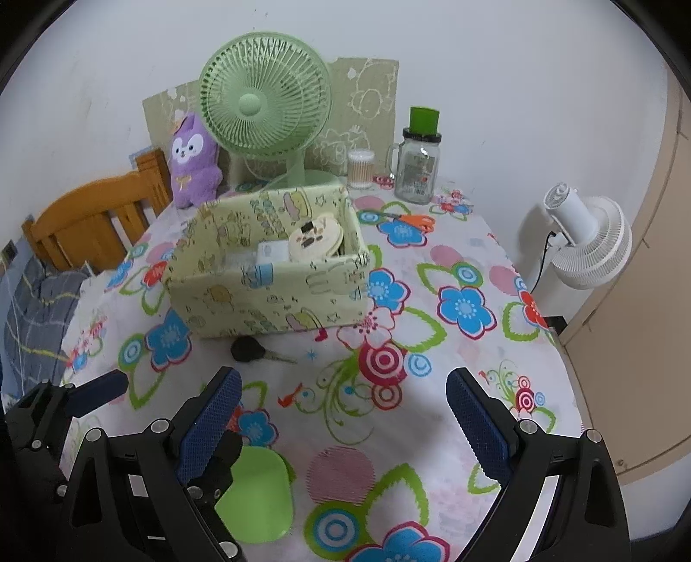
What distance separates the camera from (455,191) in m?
0.53

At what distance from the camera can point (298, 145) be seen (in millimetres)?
358

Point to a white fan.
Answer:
(590,236)

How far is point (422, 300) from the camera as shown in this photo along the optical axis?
318 mm

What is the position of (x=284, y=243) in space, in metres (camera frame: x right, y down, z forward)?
(-0.077, -0.069, 0.337)

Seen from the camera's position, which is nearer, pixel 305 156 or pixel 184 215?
pixel 184 215

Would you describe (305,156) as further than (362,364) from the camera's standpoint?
Yes

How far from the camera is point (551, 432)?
19.0cm

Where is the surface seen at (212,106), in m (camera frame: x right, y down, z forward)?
(-0.192, -0.278, 0.282)

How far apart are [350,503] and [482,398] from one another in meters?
0.17

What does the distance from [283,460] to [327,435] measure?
0.150 feet

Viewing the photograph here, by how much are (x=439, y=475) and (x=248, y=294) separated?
0.23m

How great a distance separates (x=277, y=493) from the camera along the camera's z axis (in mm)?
169

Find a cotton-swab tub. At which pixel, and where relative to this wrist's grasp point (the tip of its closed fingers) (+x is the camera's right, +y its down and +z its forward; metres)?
(361,169), offset (0.034, -0.293, 0.364)

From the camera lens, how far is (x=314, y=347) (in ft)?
0.91

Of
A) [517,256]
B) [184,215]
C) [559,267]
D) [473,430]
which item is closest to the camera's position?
[473,430]

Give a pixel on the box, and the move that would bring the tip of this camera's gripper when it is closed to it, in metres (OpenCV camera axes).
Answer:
(268, 290), offset (-0.068, -0.042, 0.099)

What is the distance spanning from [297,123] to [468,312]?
34.0 cm

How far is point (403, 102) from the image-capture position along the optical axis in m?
0.45

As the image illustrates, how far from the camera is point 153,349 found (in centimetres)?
26.7
